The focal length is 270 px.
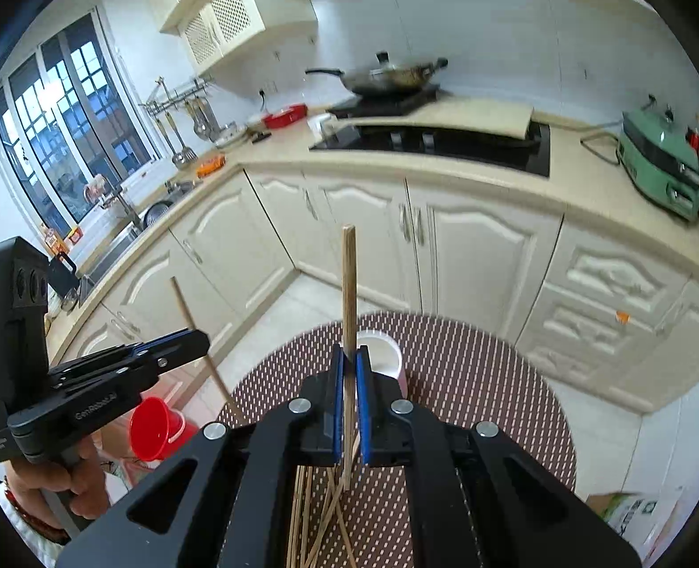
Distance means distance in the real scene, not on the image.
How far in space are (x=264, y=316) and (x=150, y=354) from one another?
1.378 metres

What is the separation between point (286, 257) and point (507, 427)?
1352 mm

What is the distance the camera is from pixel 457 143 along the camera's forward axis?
0.618 metres

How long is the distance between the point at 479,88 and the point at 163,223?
4.300ft

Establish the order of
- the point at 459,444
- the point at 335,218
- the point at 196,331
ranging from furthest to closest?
the point at 335,218 > the point at 196,331 > the point at 459,444

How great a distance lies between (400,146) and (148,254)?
0.979m

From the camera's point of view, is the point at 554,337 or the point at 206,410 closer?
the point at 554,337

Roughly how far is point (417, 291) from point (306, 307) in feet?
2.139

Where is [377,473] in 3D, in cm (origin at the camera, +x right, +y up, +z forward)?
(3.6, -24.0, 28.5)

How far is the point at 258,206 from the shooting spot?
3.959ft

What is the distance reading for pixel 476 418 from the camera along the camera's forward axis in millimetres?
298

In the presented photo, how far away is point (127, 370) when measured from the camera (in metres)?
0.092

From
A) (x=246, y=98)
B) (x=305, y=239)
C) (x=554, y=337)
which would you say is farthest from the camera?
(x=246, y=98)

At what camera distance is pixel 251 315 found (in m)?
1.388

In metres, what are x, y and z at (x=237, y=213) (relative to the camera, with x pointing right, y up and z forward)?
(-0.503, 0.316, 1.130)

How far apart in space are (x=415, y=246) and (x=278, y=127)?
1.047 metres

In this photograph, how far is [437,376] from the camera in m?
0.354

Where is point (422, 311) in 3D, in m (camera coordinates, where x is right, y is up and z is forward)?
(0.292, -0.108, 1.066)

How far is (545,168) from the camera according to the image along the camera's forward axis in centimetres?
46.8

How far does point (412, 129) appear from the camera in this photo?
66.3 cm

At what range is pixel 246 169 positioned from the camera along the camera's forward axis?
3.431ft

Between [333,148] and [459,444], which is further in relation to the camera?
[333,148]

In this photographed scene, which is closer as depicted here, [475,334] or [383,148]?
[475,334]
